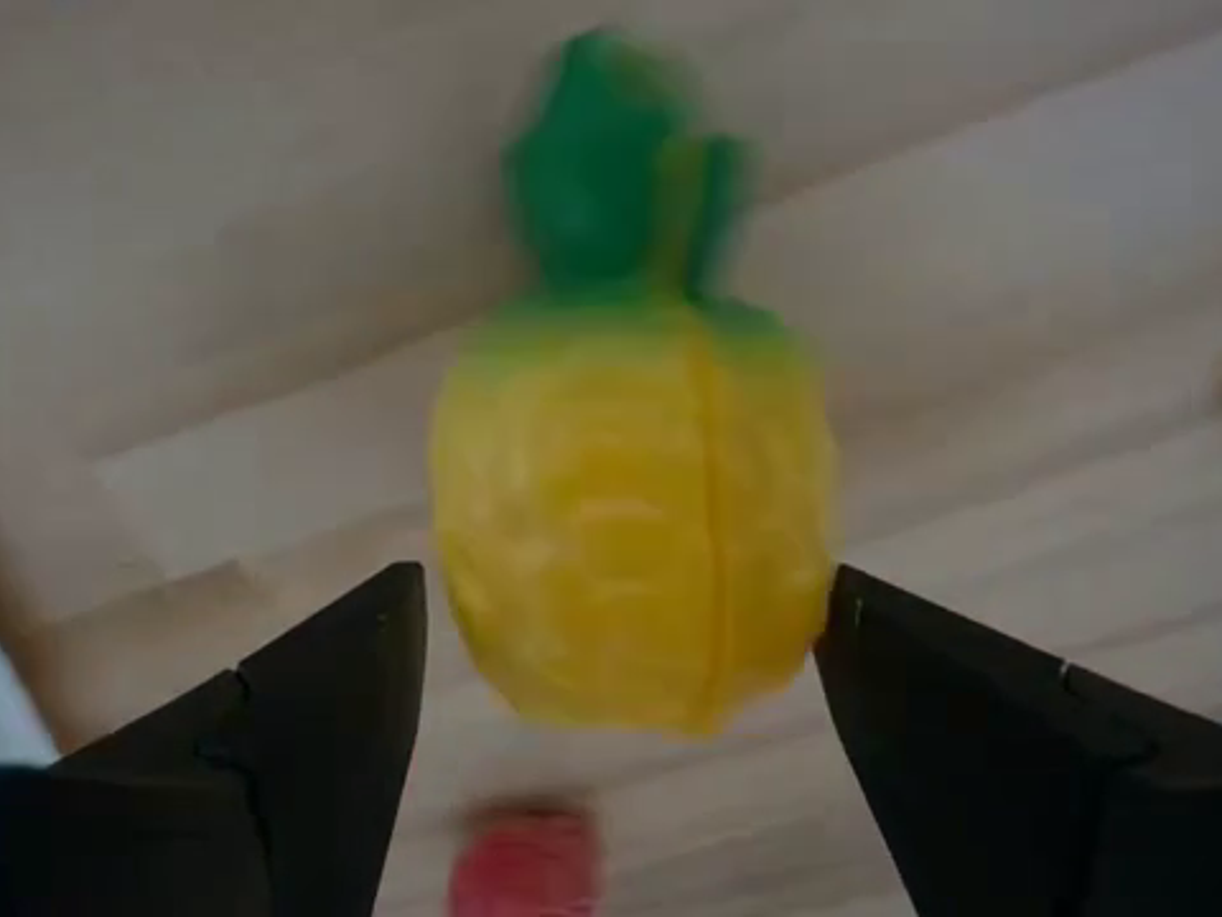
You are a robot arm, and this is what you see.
Depth check: is the toy pineapple at (x=632, y=449) closer to or farther from the camera than the red ball at (x=530, y=864) is? Answer closer or farther.
Closer.
Is the toy pineapple at (x=632, y=449) too wide to go between the gripper's fingers at their full opening of 8.7 cm? True or false?
False.
The toy pineapple at (x=632, y=449) doesn't move. Which direction in the frame, up or down, does the red ball at (x=530, y=864) have to travel to reach it?
Up.
